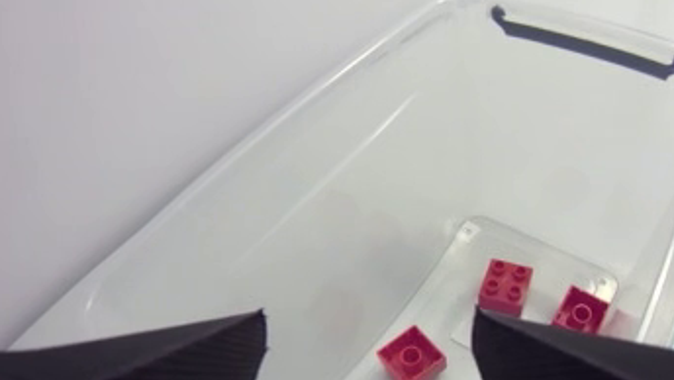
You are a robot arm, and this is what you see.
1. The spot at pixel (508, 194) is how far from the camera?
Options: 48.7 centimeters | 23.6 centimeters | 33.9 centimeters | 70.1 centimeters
33.9 centimeters
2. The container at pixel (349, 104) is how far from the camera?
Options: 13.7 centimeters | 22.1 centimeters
22.1 centimeters
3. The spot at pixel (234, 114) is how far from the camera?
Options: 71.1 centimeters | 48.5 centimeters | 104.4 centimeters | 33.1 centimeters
48.5 centimeters
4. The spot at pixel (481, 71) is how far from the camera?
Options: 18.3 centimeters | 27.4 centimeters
27.4 centimeters
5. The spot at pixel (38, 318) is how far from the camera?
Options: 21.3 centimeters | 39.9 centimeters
39.9 centimeters
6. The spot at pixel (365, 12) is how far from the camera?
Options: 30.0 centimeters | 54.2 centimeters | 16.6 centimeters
54.2 centimeters
